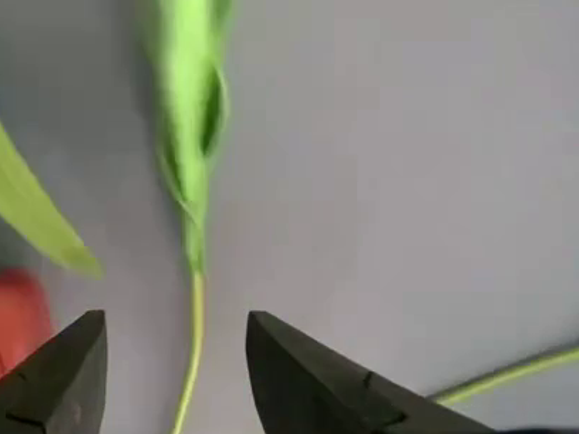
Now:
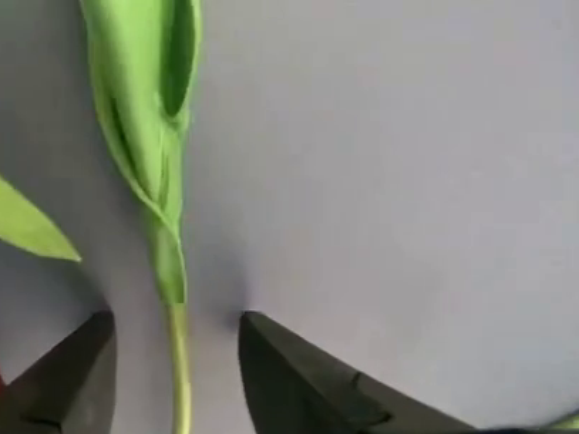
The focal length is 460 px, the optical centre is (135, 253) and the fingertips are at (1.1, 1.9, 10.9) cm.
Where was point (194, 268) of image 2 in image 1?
[214, 241]
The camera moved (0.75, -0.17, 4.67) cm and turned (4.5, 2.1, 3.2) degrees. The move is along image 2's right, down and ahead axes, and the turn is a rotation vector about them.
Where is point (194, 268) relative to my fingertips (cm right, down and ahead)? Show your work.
Same point in image 1: (214, 241)
Lens distortion: small
Corrected for the turn = (214, 241) rotated by (-4.5, -2.1, -3.2) degrees = (197, 273)
Shift in y = 273 - 268 = 5 px, too small to triangulate
Estimated depth ~ 10.5 cm
Right of the camera = (x - centre x) * depth / focal length = (194 - 135) * 10.5 / 460 = 1.3 cm
Down from the camera = (y - centre y) * depth / focal length = (268 - 253) * 10.5 / 460 = 0.3 cm
From the fingertips = (right, down, depth) - fingertips = (1.3, 0.3, 10.5) - (1.1, 1.9, 10.9) = (0.2, -1.6, -0.4) cm
Would the fingertips close on that exact spot? maybe
